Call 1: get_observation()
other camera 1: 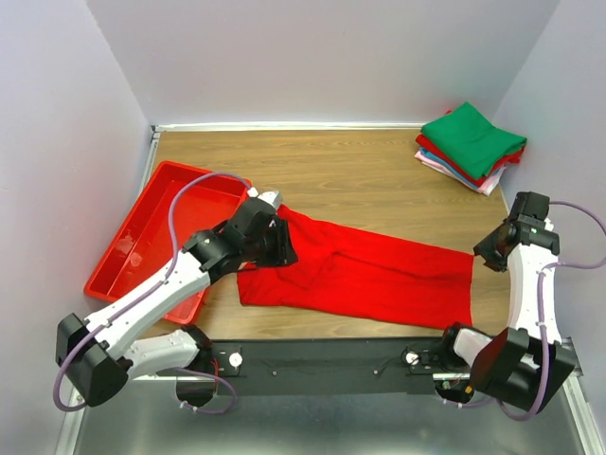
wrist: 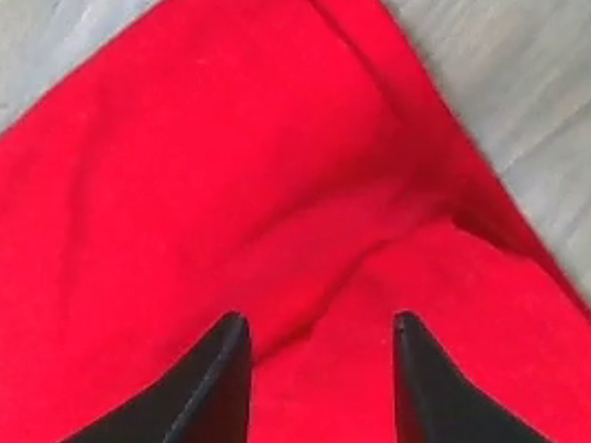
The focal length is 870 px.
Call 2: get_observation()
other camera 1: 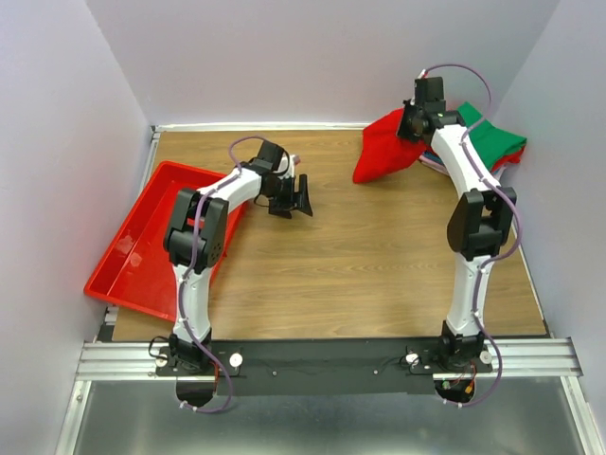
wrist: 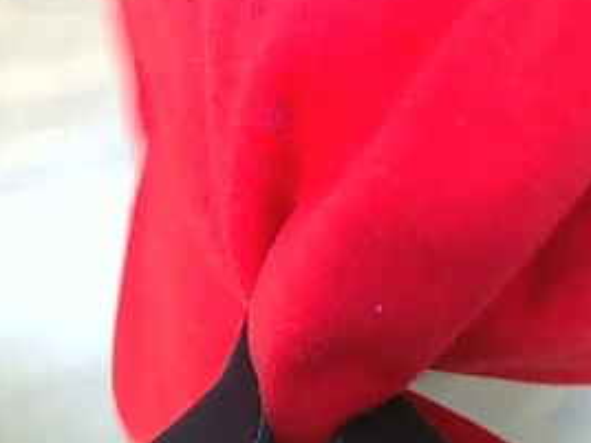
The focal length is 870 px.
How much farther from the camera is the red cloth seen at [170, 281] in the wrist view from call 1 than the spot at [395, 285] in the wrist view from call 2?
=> 18.6 centimetres
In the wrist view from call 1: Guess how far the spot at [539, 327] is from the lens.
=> 25.7 centimetres
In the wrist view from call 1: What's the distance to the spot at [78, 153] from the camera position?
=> 26.7 centimetres
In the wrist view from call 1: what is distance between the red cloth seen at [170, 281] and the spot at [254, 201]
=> 4.1 centimetres
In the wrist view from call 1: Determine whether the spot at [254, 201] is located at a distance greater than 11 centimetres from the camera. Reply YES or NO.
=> YES
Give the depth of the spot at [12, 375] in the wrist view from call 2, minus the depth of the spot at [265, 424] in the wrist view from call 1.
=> 5.6 centimetres
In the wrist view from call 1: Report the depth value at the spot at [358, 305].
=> 26.7 centimetres
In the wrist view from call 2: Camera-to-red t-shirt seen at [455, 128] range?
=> 9.1 centimetres
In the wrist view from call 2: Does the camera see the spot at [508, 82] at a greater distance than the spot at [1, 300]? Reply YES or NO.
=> NO
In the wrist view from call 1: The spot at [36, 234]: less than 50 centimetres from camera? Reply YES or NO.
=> YES
